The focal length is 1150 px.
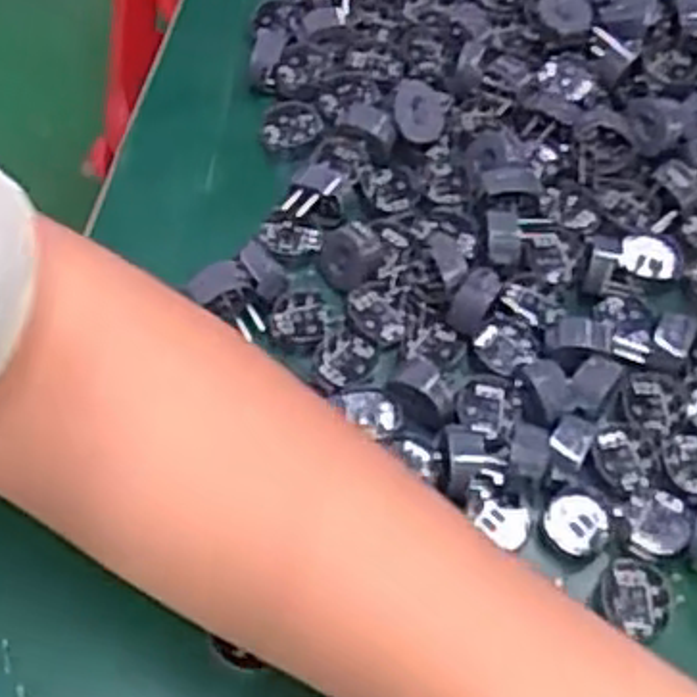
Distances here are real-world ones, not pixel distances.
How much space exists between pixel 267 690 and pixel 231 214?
8.24 inches

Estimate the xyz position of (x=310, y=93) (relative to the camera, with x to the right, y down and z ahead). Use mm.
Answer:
(-19, -124, 548)

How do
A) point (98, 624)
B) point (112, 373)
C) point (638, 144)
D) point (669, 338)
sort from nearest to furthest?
point (112, 373) < point (98, 624) < point (669, 338) < point (638, 144)

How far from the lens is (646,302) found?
1.662 feet

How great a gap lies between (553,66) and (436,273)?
13.5 cm

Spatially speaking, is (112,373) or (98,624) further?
(98,624)

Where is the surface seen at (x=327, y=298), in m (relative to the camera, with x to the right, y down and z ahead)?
(-0.010, -0.022, 0.495)

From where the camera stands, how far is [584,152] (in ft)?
1.741

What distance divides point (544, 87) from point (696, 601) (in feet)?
0.786

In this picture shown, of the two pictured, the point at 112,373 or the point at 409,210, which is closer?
the point at 112,373

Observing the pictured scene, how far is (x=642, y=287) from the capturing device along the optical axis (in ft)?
1.673

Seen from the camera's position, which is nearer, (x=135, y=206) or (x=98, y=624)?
(x=98, y=624)

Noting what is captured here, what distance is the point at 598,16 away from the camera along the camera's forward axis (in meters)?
0.565

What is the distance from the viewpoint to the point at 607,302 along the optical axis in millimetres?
505

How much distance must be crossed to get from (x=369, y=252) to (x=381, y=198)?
0.121 ft

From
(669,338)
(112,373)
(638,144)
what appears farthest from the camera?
(638,144)

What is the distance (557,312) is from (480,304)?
0.035 meters

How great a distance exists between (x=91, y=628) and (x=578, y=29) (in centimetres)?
35.9

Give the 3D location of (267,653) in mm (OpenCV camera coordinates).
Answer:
(-25, 93, 357)

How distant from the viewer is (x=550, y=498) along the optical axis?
1.499 feet

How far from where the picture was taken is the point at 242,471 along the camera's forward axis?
1.068ft

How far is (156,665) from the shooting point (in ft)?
1.372

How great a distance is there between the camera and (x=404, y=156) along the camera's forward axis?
0.528 m
